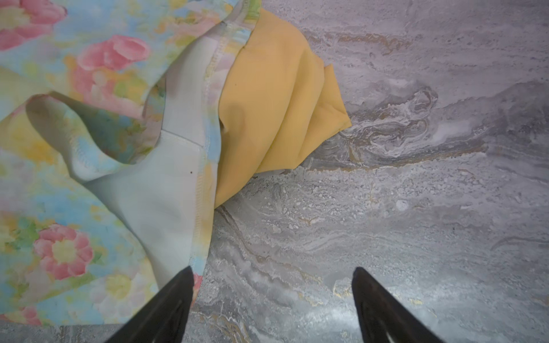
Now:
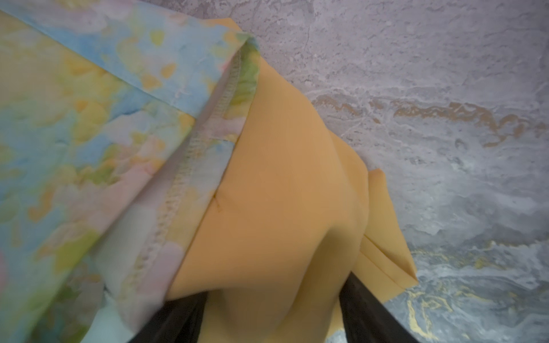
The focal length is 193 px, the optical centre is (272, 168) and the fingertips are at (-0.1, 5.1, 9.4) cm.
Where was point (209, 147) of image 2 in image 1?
[237, 29]
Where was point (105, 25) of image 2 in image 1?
out of view
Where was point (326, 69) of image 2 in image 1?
[299, 17]
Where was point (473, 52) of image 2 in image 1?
[376, 7]
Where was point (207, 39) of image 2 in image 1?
out of view
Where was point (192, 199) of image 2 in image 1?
[230, 47]
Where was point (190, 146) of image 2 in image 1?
[227, 27]
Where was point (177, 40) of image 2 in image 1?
out of view
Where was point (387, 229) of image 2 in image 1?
[333, 93]
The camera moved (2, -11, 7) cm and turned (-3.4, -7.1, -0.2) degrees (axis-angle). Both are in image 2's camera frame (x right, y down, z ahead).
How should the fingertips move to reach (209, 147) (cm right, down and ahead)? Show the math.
In image 1: (237, 29)
Lens distortion: small, but non-square pixels can throw off triangulation
Depth ≈ 8.7 cm
Right of the camera = (x - centre x) · depth / focal length = (209 - 272) · 8.7 / 193 = -2.8 cm
Down from the camera = (y - centre y) · depth / focal length = (147 - 168) · 8.7 / 193 = -0.9 cm
From the fingertips = (right, down, depth) - fingertips = (-2.8, -0.9, 8.7) - (-0.1, 5.1, 9.4) = (-2.7, -6.0, -0.7) cm
Between the fingers? no
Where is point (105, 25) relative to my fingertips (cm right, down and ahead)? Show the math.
In image 1: out of view, so can't triangulate
Depth ≈ 8.4 cm
Right of the camera ≈ -7.3 cm
Down from the camera ≈ -5.9 cm
From the fingertips = (right, down, depth) - fingertips = (-7.3, -5.9, 8.4) - (-0.1, 5.1, 9.4) = (-7.2, -11.0, -1.0) cm
Between the fingers? no
